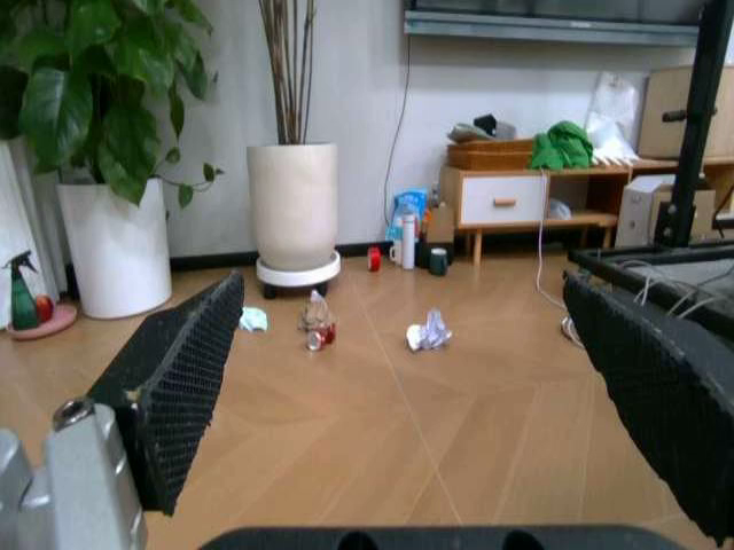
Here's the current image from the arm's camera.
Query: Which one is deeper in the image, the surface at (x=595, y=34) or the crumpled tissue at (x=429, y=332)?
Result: The surface at (x=595, y=34)
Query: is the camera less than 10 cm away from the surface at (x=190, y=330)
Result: Yes
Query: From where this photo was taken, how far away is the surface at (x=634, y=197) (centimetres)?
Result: Around 194.9 cm
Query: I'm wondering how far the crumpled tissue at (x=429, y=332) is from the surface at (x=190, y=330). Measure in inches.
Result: Around 49.4 in
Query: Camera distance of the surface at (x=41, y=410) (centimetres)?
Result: Around 103.3 cm
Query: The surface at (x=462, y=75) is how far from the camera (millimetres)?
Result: Around 2139 mm
